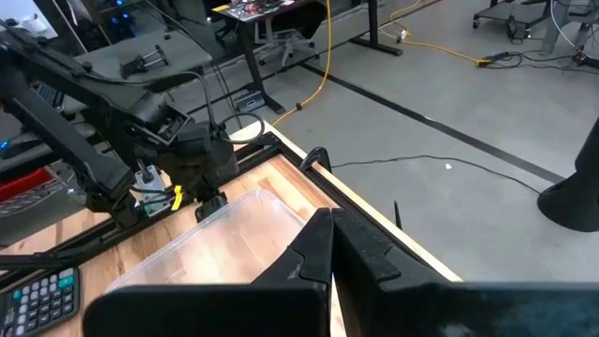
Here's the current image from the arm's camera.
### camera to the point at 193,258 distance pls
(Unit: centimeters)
57.9 centimeters.

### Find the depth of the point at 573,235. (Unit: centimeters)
138.6 centimeters.

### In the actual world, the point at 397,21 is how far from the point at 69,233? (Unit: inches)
164.2 inches.

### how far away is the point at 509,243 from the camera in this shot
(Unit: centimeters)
141.1 centimeters.

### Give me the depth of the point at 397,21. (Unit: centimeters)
388.7 centimeters.

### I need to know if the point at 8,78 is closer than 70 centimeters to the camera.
Yep.

